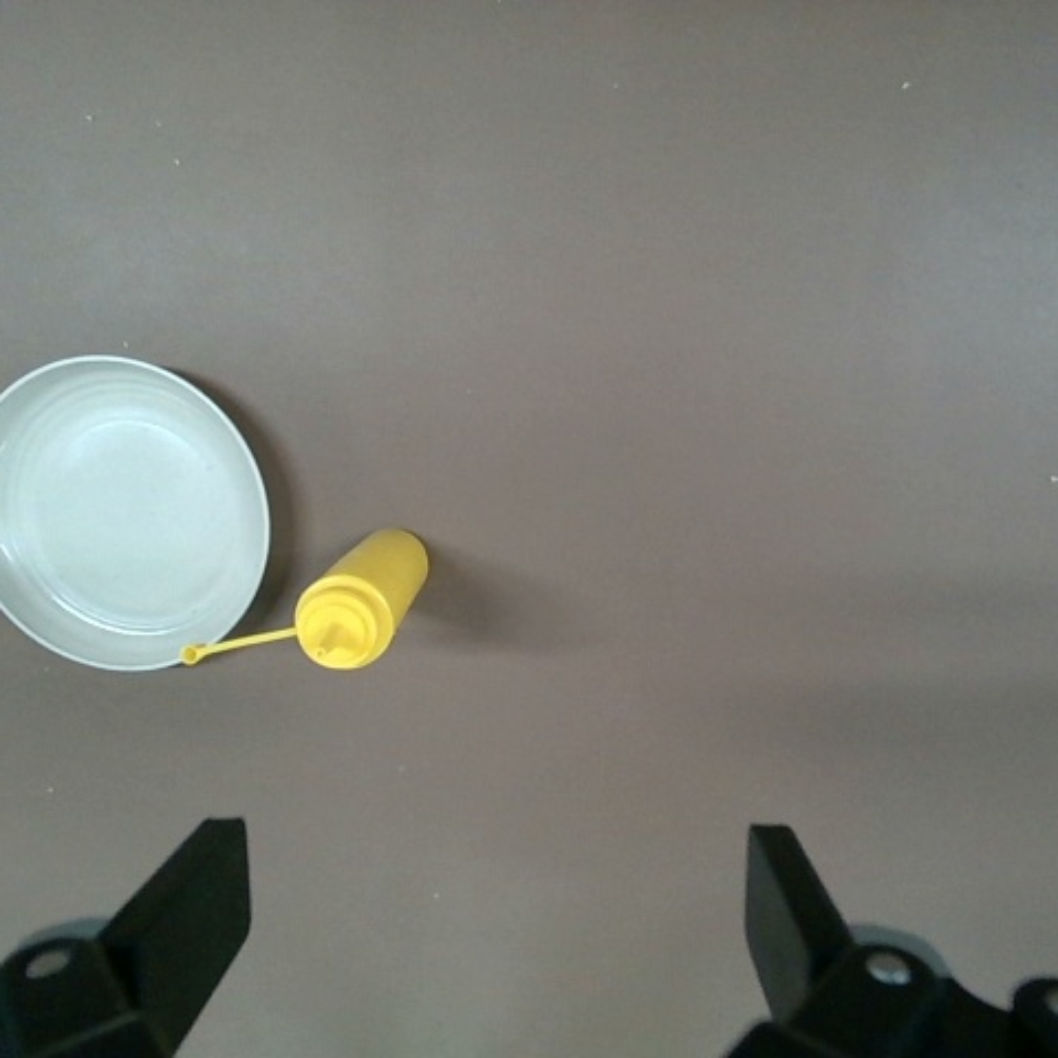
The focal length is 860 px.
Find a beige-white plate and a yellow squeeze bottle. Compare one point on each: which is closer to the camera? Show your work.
Beige-white plate: at (115, 512), depth ≈ 54.6 cm
Yellow squeeze bottle: at (360, 600), depth ≈ 40.1 cm
Compare the depths: 40.1 < 54.6
Closer: yellow squeeze bottle
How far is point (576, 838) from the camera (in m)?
0.57
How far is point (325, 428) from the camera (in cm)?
53.5
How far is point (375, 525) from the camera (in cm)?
54.4
